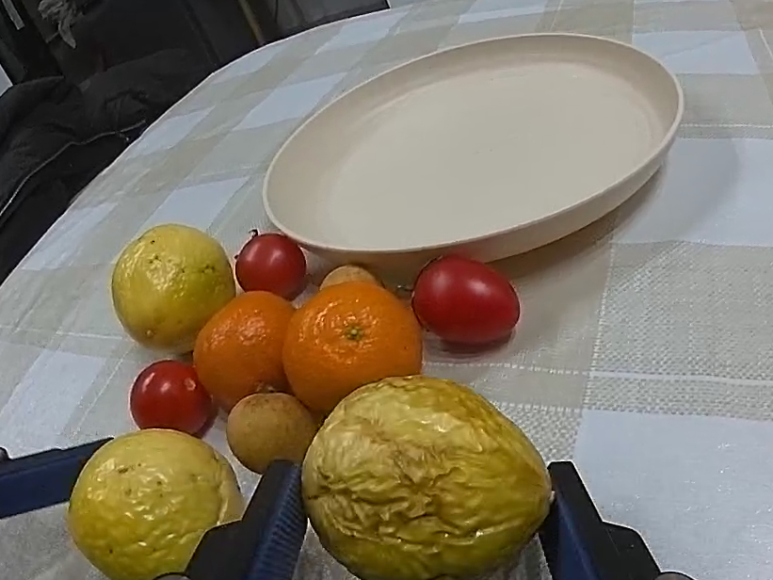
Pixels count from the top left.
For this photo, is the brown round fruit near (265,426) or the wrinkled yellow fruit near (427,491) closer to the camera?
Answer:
the wrinkled yellow fruit
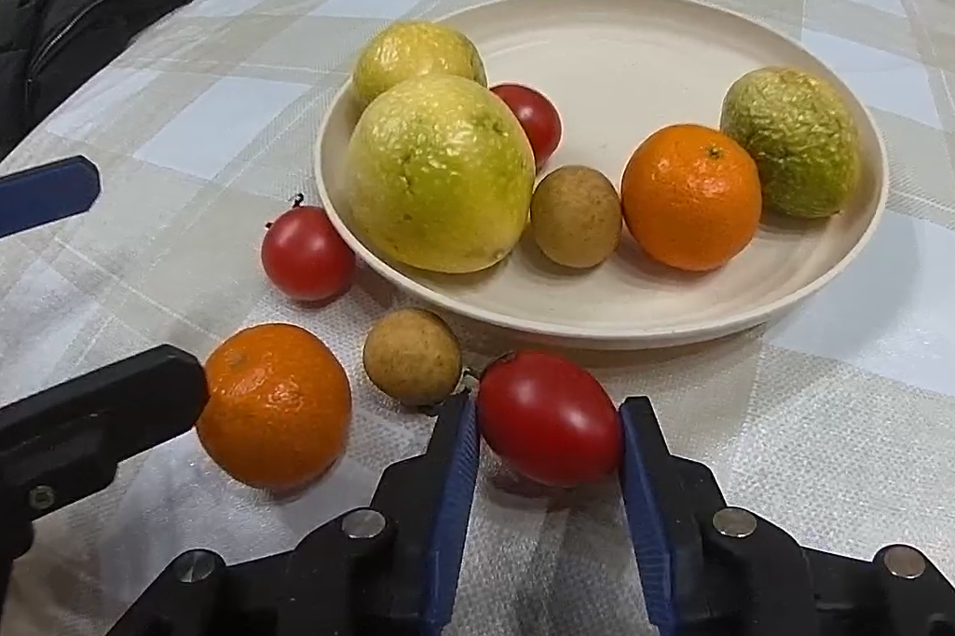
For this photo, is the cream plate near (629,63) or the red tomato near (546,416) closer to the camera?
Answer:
the red tomato
